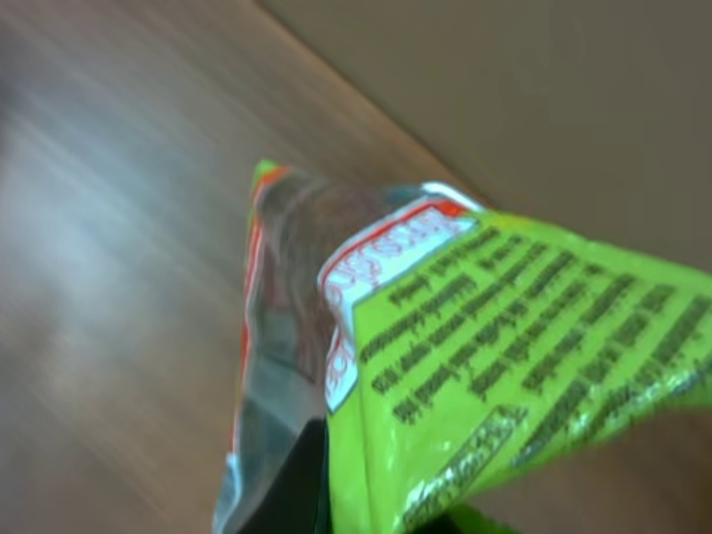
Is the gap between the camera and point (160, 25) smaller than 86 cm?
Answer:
Yes
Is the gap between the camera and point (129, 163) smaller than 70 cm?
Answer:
Yes
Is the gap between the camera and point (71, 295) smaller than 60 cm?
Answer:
Yes
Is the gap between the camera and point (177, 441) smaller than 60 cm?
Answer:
Yes
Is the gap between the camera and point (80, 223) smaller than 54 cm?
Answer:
Yes
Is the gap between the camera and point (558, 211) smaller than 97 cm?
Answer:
Yes
